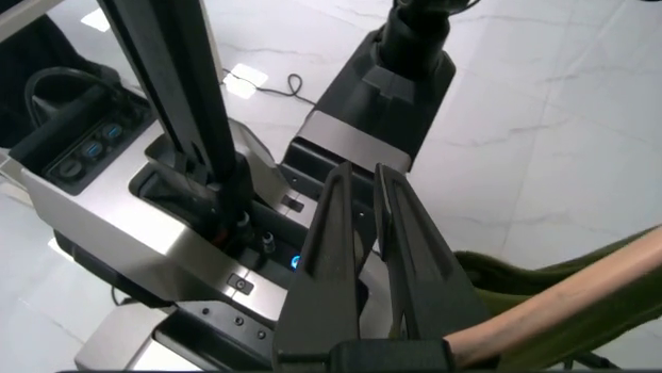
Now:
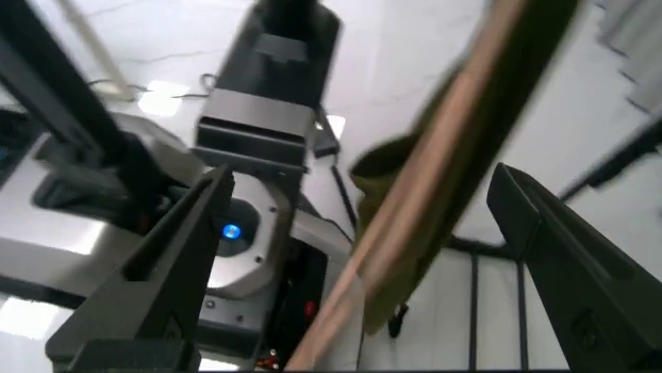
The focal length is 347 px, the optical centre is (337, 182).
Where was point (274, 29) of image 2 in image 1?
[389, 63]
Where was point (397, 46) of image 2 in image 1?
[488, 90]
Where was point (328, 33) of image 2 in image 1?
[442, 80]
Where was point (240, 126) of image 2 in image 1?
[332, 155]
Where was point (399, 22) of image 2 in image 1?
[496, 67]
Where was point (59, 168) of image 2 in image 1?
[163, 166]
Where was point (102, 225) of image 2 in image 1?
[184, 228]
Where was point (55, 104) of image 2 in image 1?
[189, 123]
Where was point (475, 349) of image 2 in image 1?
out of view
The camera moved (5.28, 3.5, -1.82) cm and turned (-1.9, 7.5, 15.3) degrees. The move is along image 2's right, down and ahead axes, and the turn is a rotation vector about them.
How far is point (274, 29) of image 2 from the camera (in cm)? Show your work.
Same point in image 1: (389, 63)
Lens distortion: small
Corrected for the turn = (389, 63) rotated by (1.9, -7.5, -15.3) degrees = (309, 47)
Parallax in x = 309 − 274 = 35 px
Pixels from centre = 309 − 337 = -28 px
Depth = (focal length × move right − pixels from centre × move ahead) ÷ parallax = (347 × 5.28 − (-28) × (-1.82)) ÷ 35 = (1832.16 − 50.96) ÷ 35 = 1781.2 ÷ 35 = 50.9 cm
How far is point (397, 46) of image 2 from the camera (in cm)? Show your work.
Same point in image 1: (488, 90)
Lens distortion: small
Corrected for the turn = (488, 90) rotated by (1.9, -7.5, -15.3) degrees = (409, 52)
Parallax in x = 409 − 397 = 12 px
Pixels from centre = 409 − 337 = 72 px
Depth = (focal length × move right − pixels from centre × move ahead) ÷ parallax = (347 × 5.28 − 72 × (-1.82)) ÷ 12 = (1832.16 − (-131.04)) ÷ 12 = 1963.2 ÷ 12 = 163.6 cm
